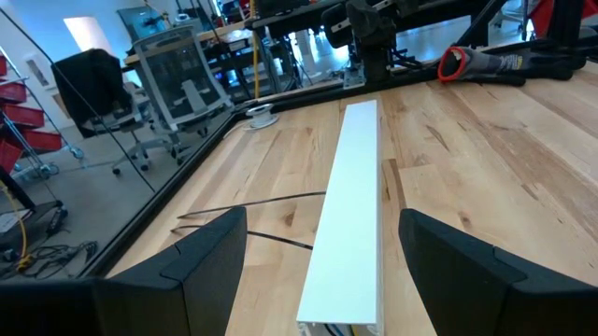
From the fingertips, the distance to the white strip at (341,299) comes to 5in.
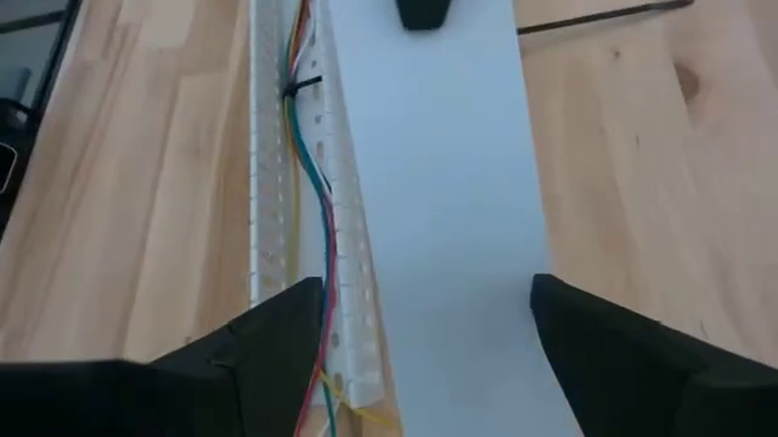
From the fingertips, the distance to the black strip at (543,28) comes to 9in.
